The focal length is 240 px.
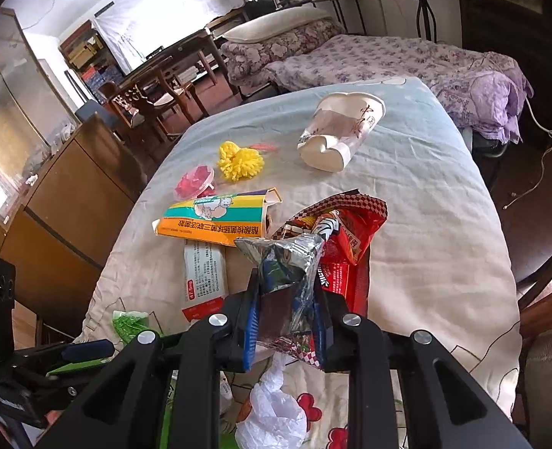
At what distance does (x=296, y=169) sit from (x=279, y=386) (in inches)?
8.11

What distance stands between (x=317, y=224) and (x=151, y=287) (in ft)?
0.667

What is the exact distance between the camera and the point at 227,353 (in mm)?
68

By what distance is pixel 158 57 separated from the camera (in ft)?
4.574

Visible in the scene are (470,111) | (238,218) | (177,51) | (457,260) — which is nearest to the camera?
(457,260)

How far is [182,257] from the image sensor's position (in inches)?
9.28

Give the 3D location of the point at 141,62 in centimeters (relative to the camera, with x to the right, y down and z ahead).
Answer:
(-187.7, -218.3, 226.0)

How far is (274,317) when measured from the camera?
0.332 feet

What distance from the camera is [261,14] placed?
90.54 inches

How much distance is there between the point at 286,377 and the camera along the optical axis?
0.447 ft

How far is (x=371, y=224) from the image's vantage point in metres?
0.133

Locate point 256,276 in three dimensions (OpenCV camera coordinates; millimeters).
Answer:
(-9, 24, 106)

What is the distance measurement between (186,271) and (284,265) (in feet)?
0.414

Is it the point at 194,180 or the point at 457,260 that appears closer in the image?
the point at 457,260

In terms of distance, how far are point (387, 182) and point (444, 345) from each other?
145 millimetres

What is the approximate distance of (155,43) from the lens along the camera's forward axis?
2.148 metres

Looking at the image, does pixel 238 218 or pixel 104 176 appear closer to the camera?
pixel 238 218

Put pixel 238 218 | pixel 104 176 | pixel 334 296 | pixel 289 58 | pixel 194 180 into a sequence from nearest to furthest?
pixel 334 296
pixel 238 218
pixel 194 180
pixel 104 176
pixel 289 58

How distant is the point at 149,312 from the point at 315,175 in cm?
22.6

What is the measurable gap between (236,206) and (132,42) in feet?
11.732

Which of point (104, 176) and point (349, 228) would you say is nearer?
point (349, 228)

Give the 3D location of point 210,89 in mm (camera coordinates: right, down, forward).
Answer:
(-797, -1598, 2398)

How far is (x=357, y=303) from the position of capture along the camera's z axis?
0.136 m
